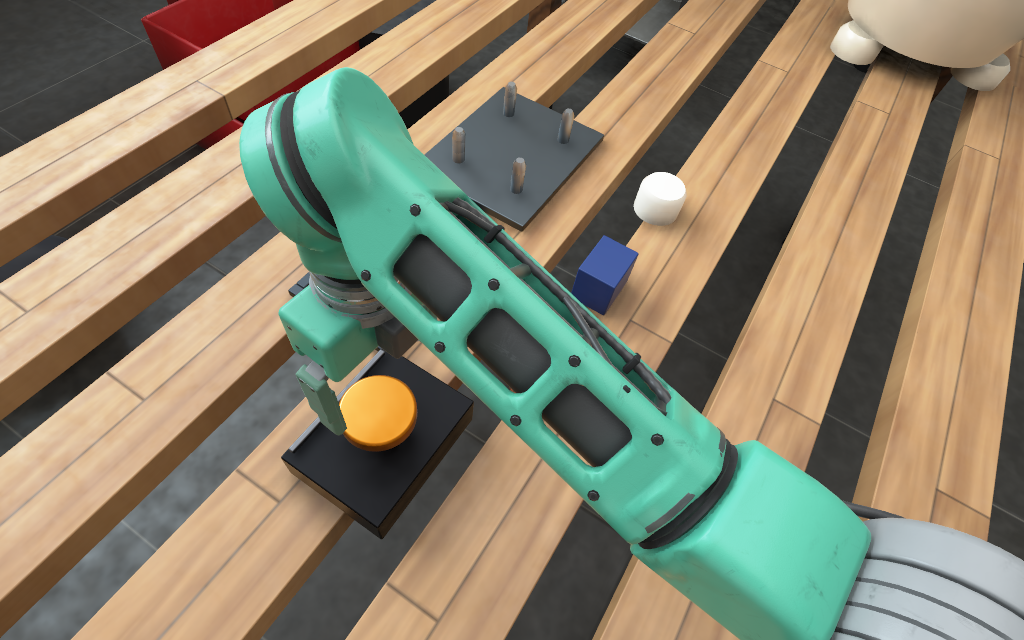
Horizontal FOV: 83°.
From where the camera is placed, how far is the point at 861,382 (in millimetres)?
1652

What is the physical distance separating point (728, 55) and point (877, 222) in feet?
6.24

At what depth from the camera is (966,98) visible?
1277 mm

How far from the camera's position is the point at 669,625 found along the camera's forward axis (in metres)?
0.59

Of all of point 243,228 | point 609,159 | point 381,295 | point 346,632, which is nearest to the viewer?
point 381,295

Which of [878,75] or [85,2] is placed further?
[85,2]

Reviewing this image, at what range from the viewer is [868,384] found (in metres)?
1.65

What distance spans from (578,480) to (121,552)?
1.34m

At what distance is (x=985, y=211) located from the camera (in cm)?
100.6

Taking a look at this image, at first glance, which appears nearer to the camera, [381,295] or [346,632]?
[381,295]

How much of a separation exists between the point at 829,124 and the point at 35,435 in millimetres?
2634

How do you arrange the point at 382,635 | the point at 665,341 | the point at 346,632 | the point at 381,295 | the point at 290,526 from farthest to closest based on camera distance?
the point at 346,632, the point at 665,341, the point at 290,526, the point at 382,635, the point at 381,295

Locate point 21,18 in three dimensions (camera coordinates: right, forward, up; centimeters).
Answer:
(-186.8, 221.1, 114.8)

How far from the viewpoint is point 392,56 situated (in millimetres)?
1092

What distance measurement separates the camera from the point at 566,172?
3.078 feet

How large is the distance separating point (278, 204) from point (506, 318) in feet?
0.42

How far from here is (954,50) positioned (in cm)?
112.9

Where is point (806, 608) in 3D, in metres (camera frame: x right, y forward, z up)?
(0.125, 0.247, -0.123)

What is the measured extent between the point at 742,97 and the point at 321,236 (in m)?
1.06

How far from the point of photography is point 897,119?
1.14 meters

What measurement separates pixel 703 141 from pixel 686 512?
0.91 m

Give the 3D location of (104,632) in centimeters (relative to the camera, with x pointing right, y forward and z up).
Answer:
(-38.2, 54.4, -29.3)

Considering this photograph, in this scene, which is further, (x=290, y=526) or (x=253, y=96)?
(x=253, y=96)
